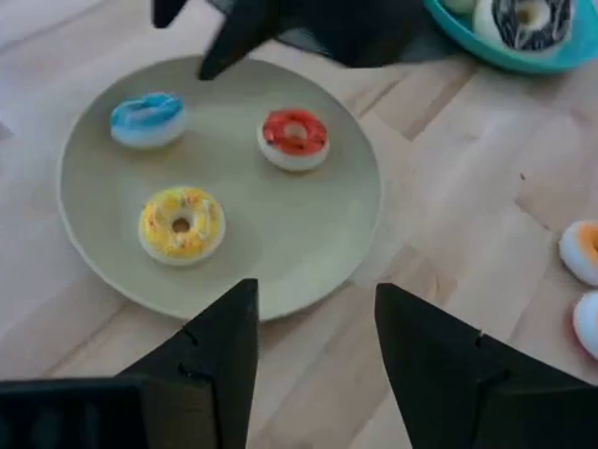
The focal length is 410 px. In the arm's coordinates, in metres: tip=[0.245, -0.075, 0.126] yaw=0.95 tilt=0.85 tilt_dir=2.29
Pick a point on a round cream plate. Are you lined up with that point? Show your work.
Round cream plate: at (300, 216)
Spot straight below the gripper: (241, 372)
Error right in the picture ~ 0.035 m
Error up in the picture ~ 0.102 m
Picture right, in the arm's axes = (cos(yaw), sin(yaw)) = (cos(0.95), sin(0.95)) = (0.582, 0.813)
Picture up, in the arm's axes = (-sin(yaw), cos(yaw)) = (-0.813, 0.582)
Move = error right * picture right + error up * picture up = 0.035 * (0.582, 0.813) + 0.102 * (-0.813, 0.582) = (-0.063, 0.088) m
Goal = tip + move = (0.245, -0.075) + (-0.063, 0.088) = (0.182, 0.013) m
Distance to move = sqrt((-0.063)**2 + 0.088**2) = 0.108 m
Lined up (within 0.02 m)? 0.108 >= 0.02, so no
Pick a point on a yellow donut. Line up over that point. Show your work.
Yellow donut: at (181, 218)
Spot straight below the gripper: (241, 372)
Error right in the picture ~ -0.044 m
Error up in the picture ~ 0.089 m
Picture right, in the arm's axes = (cos(yaw), sin(yaw)) = (cos(0.95), sin(0.95)) = (0.582, 0.813)
Picture up, in the arm's axes = (-sin(yaw), cos(yaw)) = (-0.813, 0.582)
Move = error right * picture right + error up * picture up = -0.044 * (0.582, 0.813) + 0.089 * (-0.813, 0.582) = (-0.098, 0.016) m
Goal = tip + move = (0.245, -0.075) + (-0.098, 0.016) = (0.147, -0.059) m
Distance to move = sqrt((-0.098)**2 + 0.016**2) = 0.099 m
Lined up before moving (within 0.02 m)? 0.099 >= 0.02, so no
